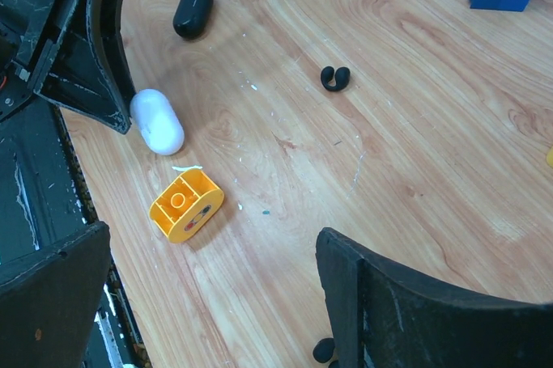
Operator: Looking from the camera, where would a wedge on the glossy black oval pod located at [193, 14] stop it from drifting sideways into the dark earbud located at [329, 73], right or left?
Robot: right
Operator: Suppose something hits the glossy black oval pod located at [193, 14] on the side opposite the dark earbud located at [329, 73]. Does the glossy black oval pod located at [193, 14] move left or right in the image?
Robot: right
